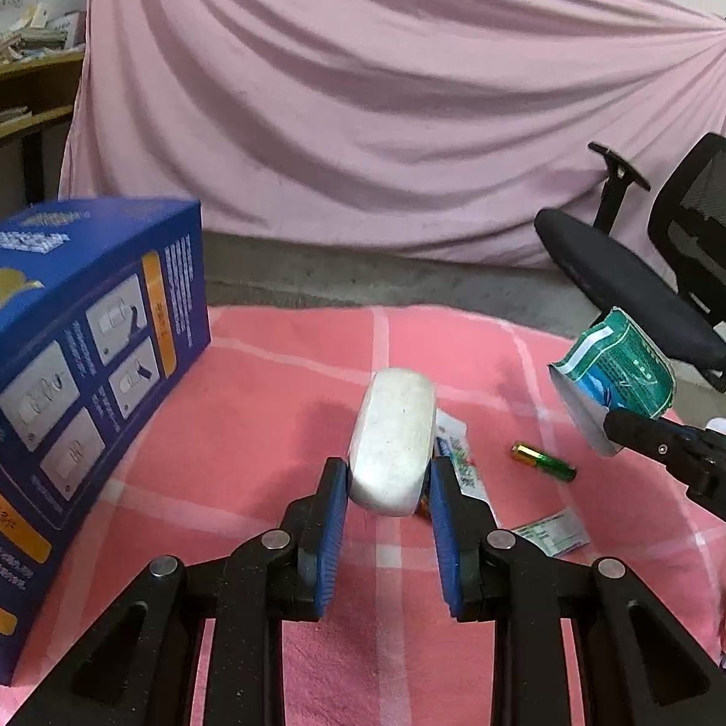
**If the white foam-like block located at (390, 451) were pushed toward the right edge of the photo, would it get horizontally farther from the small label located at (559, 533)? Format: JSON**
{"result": "no"}

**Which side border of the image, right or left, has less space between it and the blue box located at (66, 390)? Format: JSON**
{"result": "left"}

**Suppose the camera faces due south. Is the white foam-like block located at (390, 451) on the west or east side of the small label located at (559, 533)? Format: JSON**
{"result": "east"}

